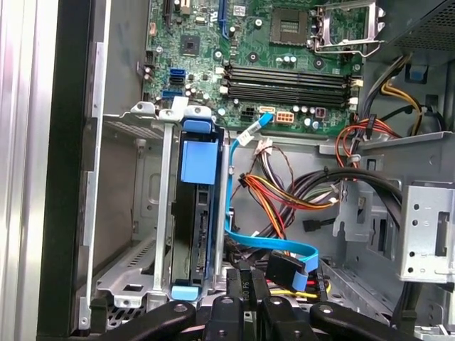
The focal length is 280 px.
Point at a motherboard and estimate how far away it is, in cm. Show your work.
Location: (240, 57)
Opposite edges: (144, 64), (361, 68)
Span in pixels = sqrt((361 - 144)^2 + (68 - 64)^2) = 217 px
True span: about 24.4 cm
Depth = focal length * true span / span in pixels = 280 * 24.4 / 217 = 31.5 cm
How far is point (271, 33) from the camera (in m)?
0.315
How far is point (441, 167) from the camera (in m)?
0.194
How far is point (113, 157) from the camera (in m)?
0.253
